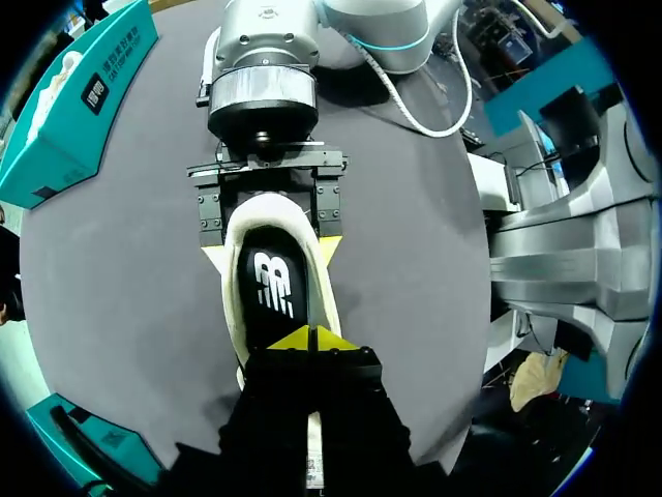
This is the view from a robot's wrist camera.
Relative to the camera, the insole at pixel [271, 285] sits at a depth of 7 inches.
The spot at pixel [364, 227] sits 10 inches from the camera.
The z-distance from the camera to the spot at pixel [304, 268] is 7 inches.
